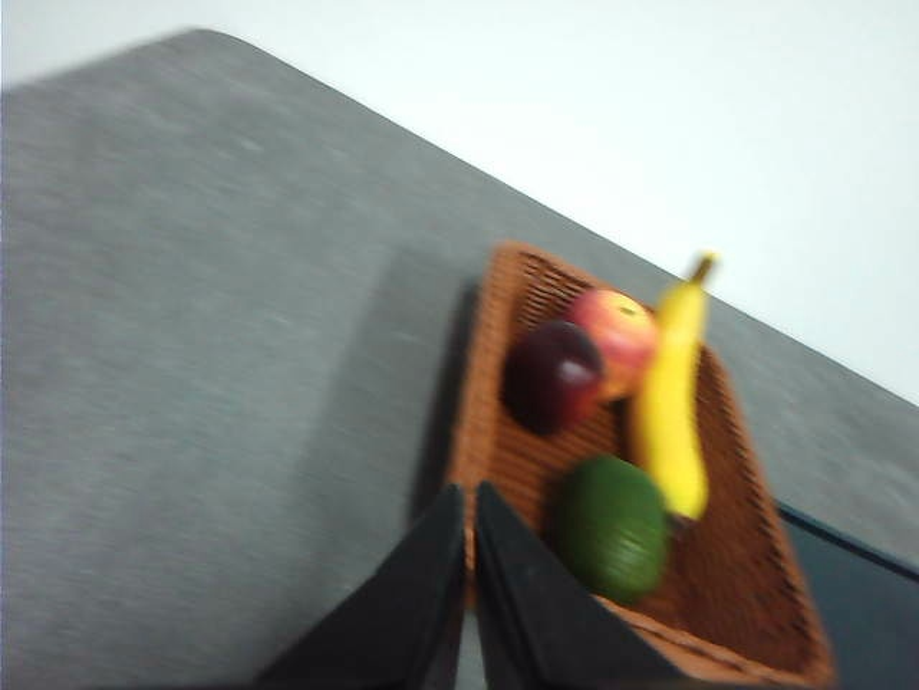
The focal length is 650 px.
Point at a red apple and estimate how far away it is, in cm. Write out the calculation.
Position in the image: (619, 332)
Endpoints: (599, 291), (638, 382)
Span in the image = √((638 − 599)² + (382 − 291)²) = 99 px
Actual span ≈ 6.6 cm
Depth = focal length × actual span / span in the image = 650 × 6.6 / 99 = 43.3 cm
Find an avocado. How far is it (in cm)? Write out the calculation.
Position in the image: (613, 525)
Endpoints: (567, 475), (658, 581)
Span in the image = √((658 − 567)² + (581 − 475)²) = 140 px
Actual span ≈ 6.4 cm
Depth = focal length × actual span / span in the image = 650 × 6.4 / 140 = 29.7 cm
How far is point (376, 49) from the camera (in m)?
0.642
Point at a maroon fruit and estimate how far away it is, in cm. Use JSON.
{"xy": [553, 374], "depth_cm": 37.0}
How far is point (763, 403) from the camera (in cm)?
62.1
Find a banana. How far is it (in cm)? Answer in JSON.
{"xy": [669, 401], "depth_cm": 42.0}
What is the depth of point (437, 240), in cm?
54.4
